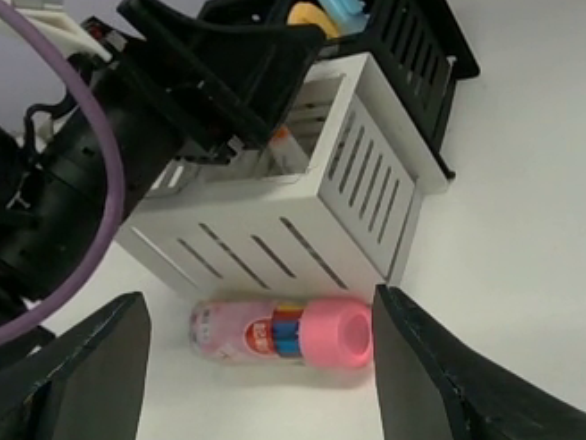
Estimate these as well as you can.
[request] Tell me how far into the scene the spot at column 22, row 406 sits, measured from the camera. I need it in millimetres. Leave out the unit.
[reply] 85
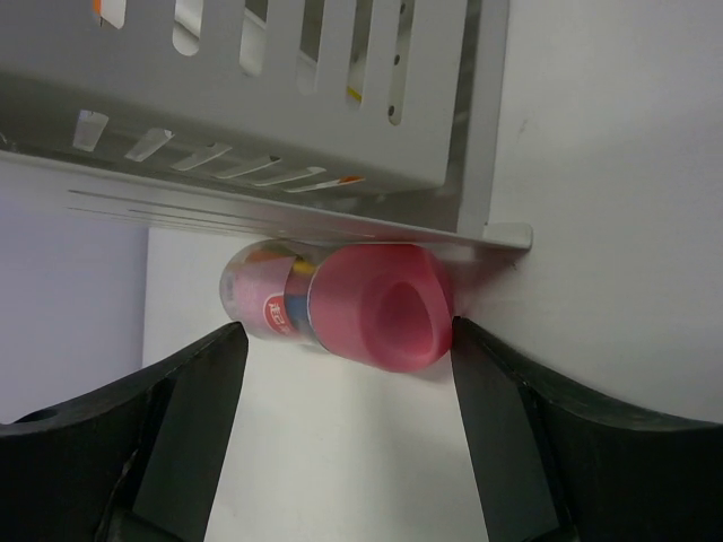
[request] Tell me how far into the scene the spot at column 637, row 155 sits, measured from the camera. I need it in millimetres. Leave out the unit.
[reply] 108
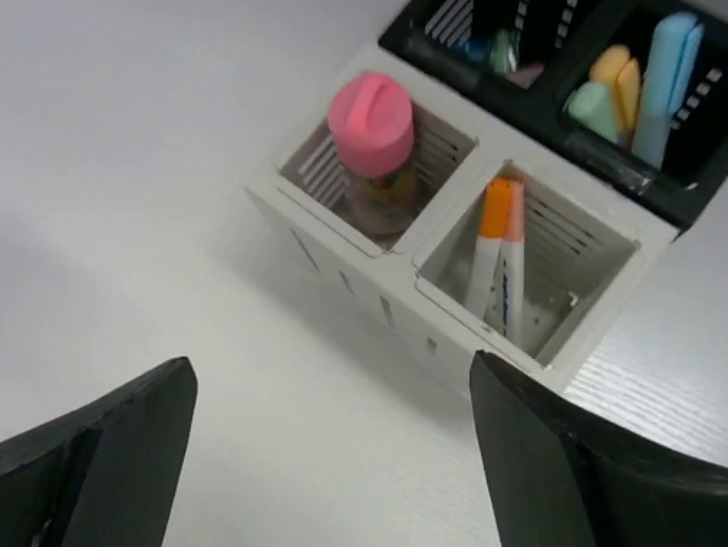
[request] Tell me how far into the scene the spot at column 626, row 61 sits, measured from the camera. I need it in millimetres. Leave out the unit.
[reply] 289
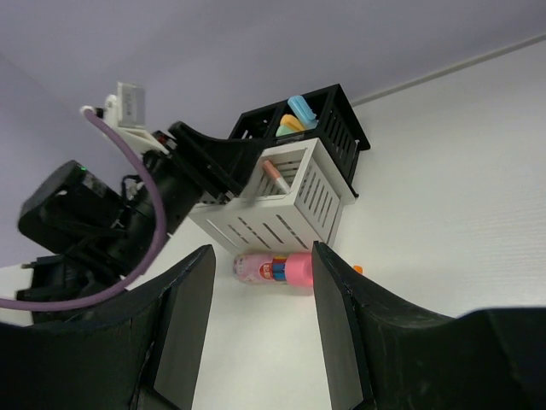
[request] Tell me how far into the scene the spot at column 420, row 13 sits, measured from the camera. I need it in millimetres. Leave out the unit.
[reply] 545
